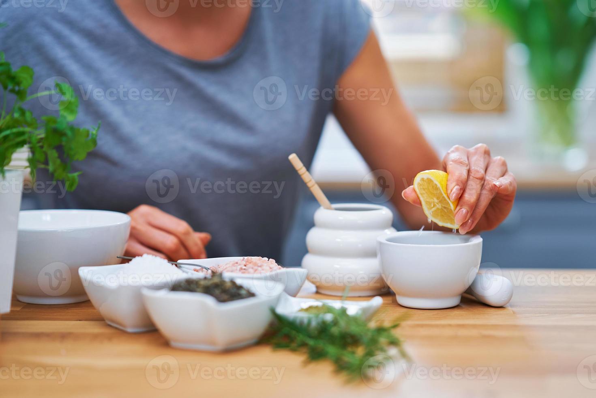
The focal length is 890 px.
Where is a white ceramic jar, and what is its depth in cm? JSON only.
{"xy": [347, 249], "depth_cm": 102.0}
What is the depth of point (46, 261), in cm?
96.8
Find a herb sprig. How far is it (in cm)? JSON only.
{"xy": [337, 340], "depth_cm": 82.0}
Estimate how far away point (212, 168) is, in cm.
134.9
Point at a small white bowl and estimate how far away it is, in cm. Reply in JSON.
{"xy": [213, 316], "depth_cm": 81.2}
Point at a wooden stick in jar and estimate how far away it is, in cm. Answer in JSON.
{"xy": [310, 182], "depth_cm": 105.6}
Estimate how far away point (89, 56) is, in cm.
131.6
